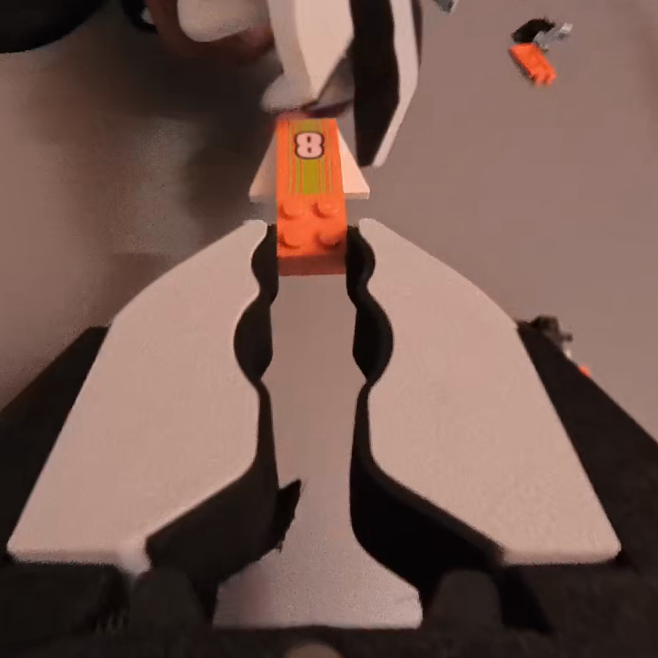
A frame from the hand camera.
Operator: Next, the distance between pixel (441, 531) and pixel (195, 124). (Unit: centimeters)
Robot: Roughly 23.7cm
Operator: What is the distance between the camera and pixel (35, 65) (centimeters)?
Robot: Roughly 25.5cm
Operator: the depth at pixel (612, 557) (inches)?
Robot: Roughly 2.6in
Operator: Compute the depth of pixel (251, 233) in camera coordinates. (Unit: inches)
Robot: Roughly 4.6in
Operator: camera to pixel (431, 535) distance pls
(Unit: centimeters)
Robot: Roughly 7.0cm
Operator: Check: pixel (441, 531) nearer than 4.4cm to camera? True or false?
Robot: False
